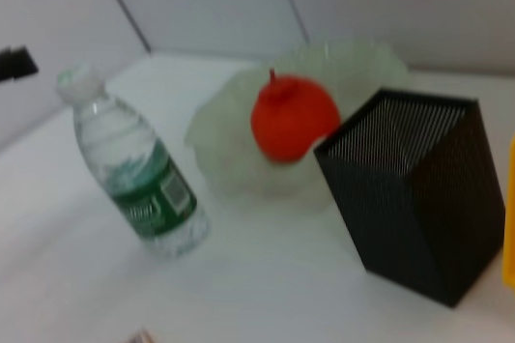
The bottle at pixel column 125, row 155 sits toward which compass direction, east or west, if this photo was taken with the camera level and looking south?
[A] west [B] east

B

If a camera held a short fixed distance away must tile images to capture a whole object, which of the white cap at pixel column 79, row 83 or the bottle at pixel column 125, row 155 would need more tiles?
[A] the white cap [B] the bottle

B

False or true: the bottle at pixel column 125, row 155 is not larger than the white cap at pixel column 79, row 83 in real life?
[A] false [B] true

A

